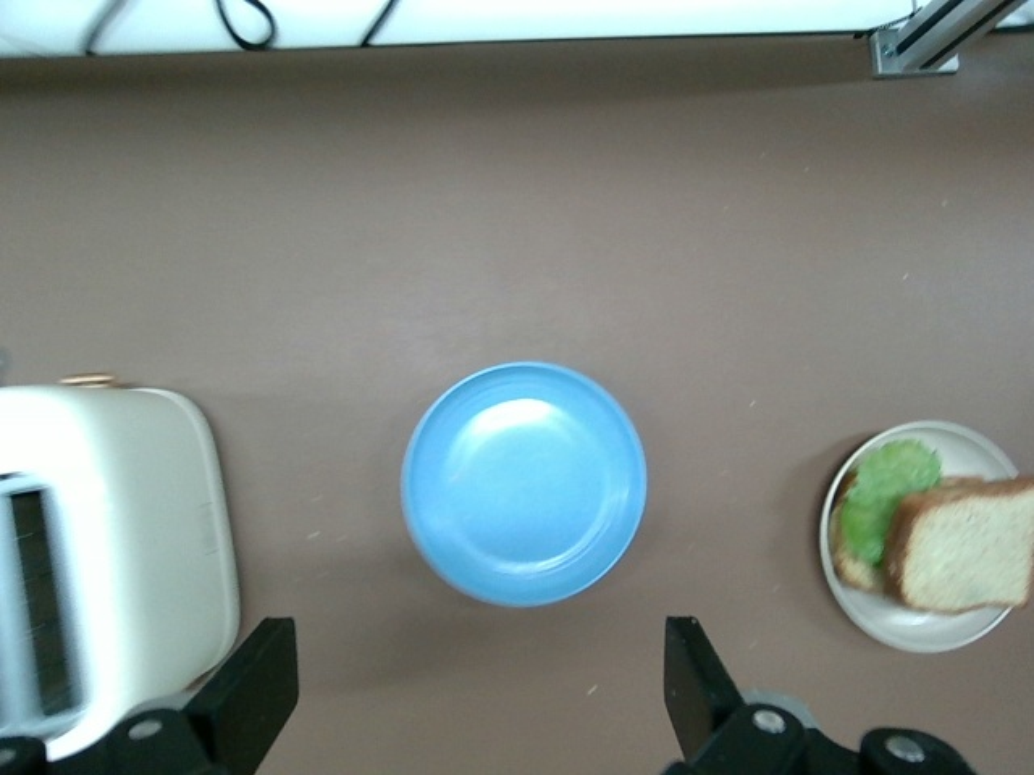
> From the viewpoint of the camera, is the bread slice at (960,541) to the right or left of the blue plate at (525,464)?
Right
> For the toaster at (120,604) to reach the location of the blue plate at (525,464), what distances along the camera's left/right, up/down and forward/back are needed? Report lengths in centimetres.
23 centimetres to the right; 6 centimetres up; 17 centimetres forward
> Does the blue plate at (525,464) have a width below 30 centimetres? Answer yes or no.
Yes
